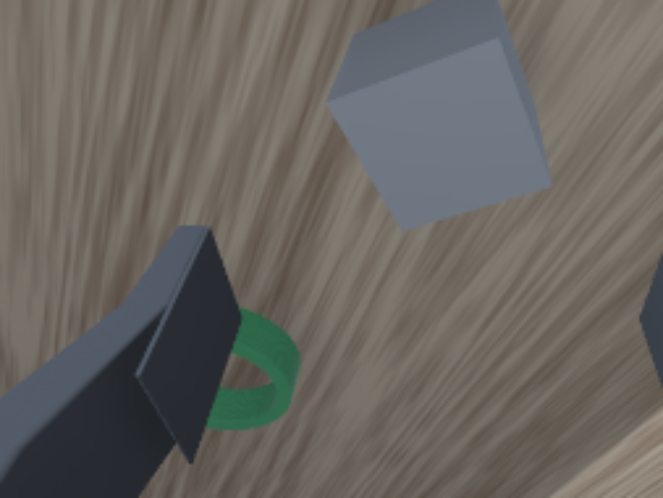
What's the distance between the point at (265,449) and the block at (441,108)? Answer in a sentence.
The straight-line distance between the point at (265,449) and the block at (441,108) is 349 mm.
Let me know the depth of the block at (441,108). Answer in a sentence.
The distance between the camera and the block at (441,108) comes out to 170 mm.
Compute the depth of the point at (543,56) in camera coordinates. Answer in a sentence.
The point at (543,56) has a depth from the camera of 207 mm.
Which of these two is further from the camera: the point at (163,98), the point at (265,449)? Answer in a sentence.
Comparing how far the point at (163,98) and the point at (265,449) are from the camera, the farther is the point at (265,449).
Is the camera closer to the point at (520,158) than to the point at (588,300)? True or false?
true
